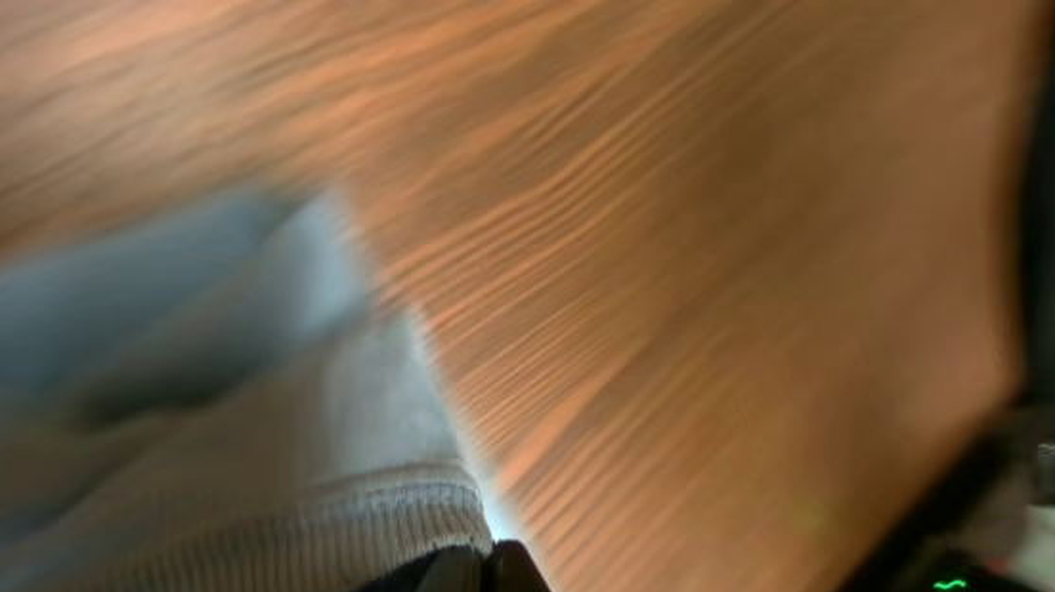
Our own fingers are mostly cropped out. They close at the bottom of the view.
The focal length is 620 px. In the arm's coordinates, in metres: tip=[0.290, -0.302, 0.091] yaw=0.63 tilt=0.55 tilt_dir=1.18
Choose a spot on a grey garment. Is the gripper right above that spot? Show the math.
Grey garment: pixel (167, 426)
Going straight down, the gripper lands at: (339, 414)
Offset right in the picture ≈ -0.042 m
Offset up in the picture ≈ 0.000 m
Picture right, in the arm's axes = (cos(yaw), sin(yaw)) = (cos(0.63), sin(0.63)) = (0.808, 0.589)
Picture up, in the arm's axes = (-sin(yaw), cos(yaw)) = (-0.589, 0.808)
Move = offset right × picture right + offset up × picture up = -0.042 × (0.808, 0.589) + 0.000 × (-0.589, 0.808) = (-0.034, -0.025) m
New position = tip + move = (0.290, -0.302) + (-0.034, -0.025) = (0.256, -0.327) m
Length of the move = √((-0.034)² + (-0.025)²) = 0.042 m
Lined up (within 0.02 m)? 0.042 ≥ 0.02, so no
